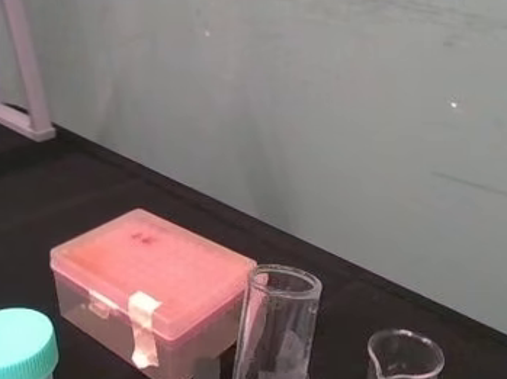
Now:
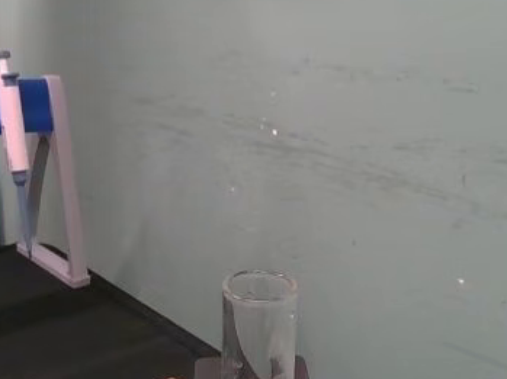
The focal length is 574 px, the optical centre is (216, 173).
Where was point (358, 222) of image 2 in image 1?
[342, 53]
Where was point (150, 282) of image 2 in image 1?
[128, 145]
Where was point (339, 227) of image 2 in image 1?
[321, 61]
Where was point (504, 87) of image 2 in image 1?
out of view
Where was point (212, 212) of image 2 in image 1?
[186, 62]
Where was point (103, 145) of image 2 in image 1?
[65, 3]
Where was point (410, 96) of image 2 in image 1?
out of view
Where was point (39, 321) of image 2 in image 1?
[1, 174]
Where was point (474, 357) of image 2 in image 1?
[465, 185]
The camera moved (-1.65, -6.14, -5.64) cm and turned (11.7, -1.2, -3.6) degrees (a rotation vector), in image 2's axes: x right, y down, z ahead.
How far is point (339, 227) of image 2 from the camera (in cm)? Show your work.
Match in image 1: (321, 61)
Lens distortion: small
Corrected for the turn = (321, 61) rotated by (-11.7, 1.2, 3.6) degrees = (335, 186)
Parallax in y = 186 - 227 = -41 px
Pixels from centre = 186 - 173 = 13 px
Depth = (focal length * move down - pixels from centre * move ahead) / parallax = (574 * (-6.14) - 13 * (-5.64)) / (-41) = (-3524.36 - (-73.32)) / (-41) = -3451.04 / (-41) = 84.2 cm
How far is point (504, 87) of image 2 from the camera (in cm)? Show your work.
Match in image 1: out of view, so can't triangulate
Estimated depth ~ 63.9 cm
